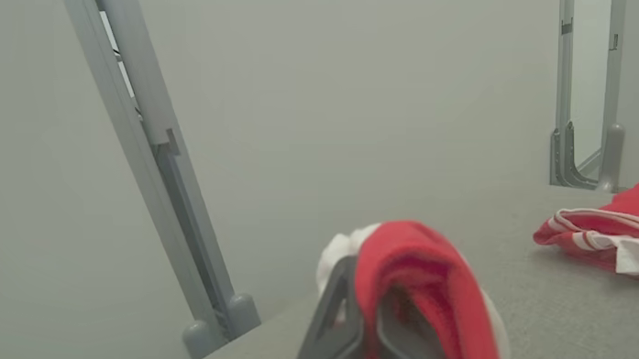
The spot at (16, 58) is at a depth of 19.4 inches.
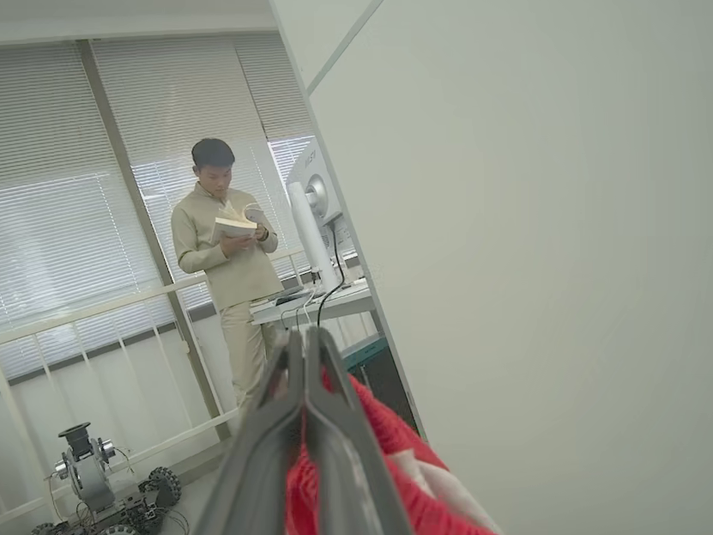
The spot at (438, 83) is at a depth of 29.1 inches.
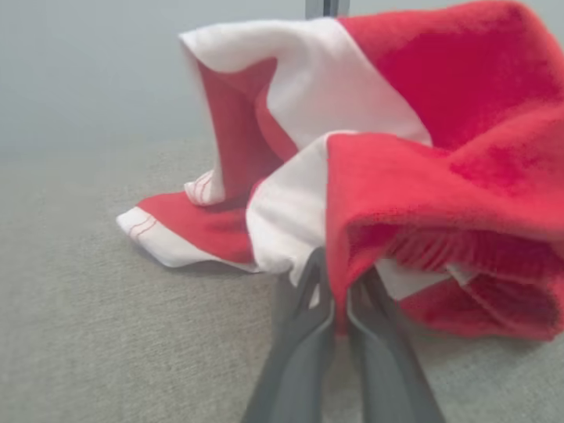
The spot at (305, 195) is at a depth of 4.6 inches.
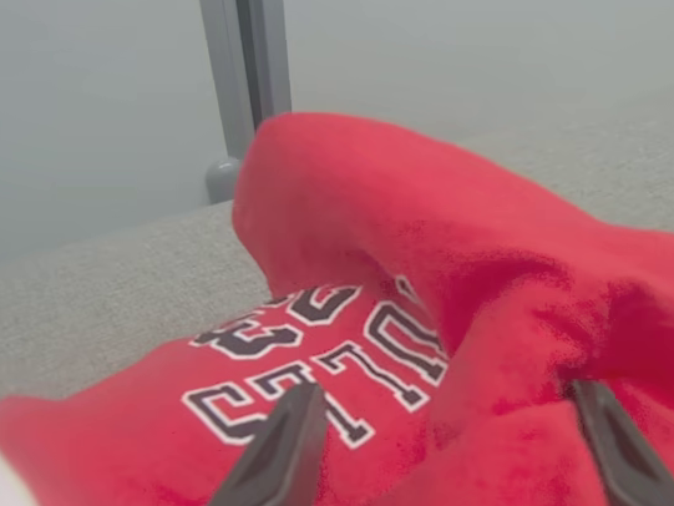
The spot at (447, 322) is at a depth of 4.2 inches.
